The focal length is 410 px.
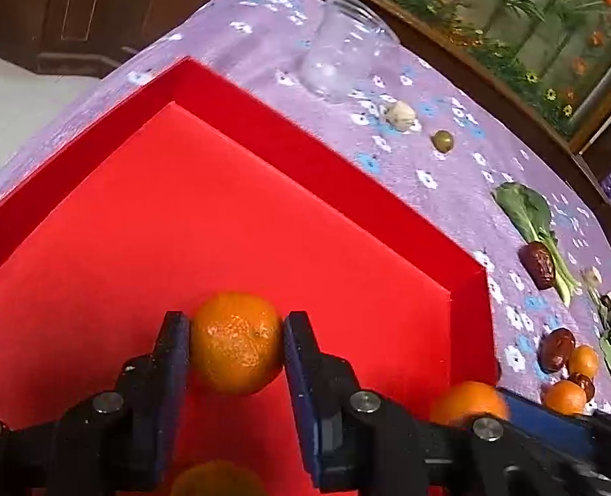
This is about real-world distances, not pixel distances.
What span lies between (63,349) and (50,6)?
1.431 metres

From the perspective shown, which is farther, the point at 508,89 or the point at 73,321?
the point at 508,89

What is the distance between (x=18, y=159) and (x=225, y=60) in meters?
0.201

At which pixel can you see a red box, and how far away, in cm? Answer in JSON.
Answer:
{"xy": [305, 141], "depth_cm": 23.0}

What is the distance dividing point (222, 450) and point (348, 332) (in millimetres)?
91

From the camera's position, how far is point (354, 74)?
35.7 cm

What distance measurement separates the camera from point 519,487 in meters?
0.061

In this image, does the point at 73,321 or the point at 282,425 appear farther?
the point at 282,425

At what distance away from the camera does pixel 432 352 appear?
236 mm

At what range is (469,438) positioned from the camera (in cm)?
7.3

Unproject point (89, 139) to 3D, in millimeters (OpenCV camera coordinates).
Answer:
(-87, -44, 145)

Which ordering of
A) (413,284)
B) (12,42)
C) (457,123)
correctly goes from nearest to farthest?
(413,284), (457,123), (12,42)

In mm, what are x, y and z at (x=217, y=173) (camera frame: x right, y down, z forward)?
(-47, -40, 215)

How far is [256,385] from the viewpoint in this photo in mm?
125

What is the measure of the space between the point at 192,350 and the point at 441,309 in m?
0.191

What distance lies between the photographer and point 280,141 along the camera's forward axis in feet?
0.762

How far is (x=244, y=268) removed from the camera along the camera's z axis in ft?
0.625

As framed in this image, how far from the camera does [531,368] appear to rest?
29.4 cm
